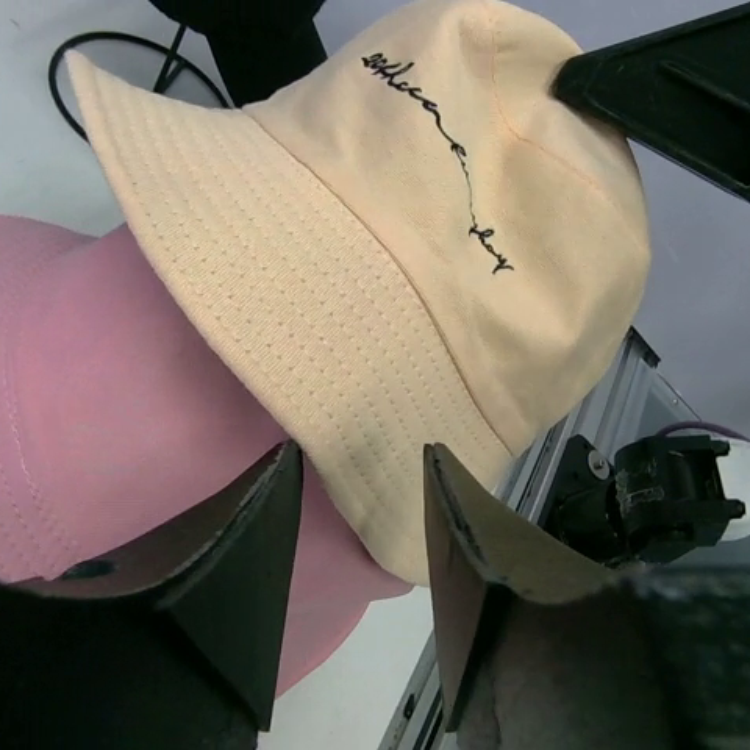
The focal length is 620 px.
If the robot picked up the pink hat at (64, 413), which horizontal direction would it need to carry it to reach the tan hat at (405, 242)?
Right
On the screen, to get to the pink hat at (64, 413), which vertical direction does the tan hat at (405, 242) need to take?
Down
